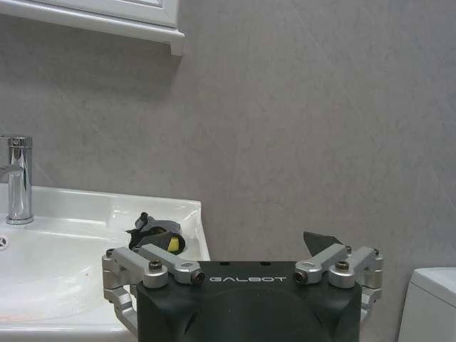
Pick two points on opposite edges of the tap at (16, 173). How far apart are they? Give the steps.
True size ≈ 19.6 cm
Edges: (16, 134), (17, 223)
Apparent size = √((17 - 16)² + (223 - 134)²) = 89 px
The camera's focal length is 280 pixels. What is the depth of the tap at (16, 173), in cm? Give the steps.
Distance from the camera = focal length · true size / apparent size = 280 · 19.6 / 89 = 61.7 cm
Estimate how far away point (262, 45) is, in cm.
73.3
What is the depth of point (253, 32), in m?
0.725
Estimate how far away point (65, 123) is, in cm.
67.5
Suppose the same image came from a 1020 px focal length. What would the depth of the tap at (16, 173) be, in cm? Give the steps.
Distance from the camera = focal length · true size / apparent size = 1020 · 19.6 / 89 = 224.6 cm
